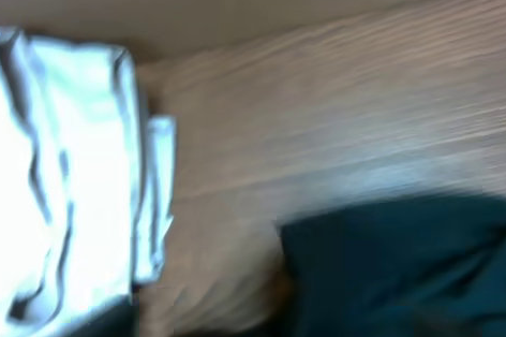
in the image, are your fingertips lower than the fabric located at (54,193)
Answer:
yes
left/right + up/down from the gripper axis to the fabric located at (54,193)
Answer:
left: 18.4 cm, then down: 5.5 cm
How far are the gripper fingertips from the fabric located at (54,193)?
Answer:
roughly 26.5 cm
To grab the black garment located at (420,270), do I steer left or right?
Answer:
right
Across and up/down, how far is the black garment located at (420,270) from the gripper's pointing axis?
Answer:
right: 12.3 cm, then down: 12.0 cm
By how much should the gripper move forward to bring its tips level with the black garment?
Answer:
roughly 16.7 cm
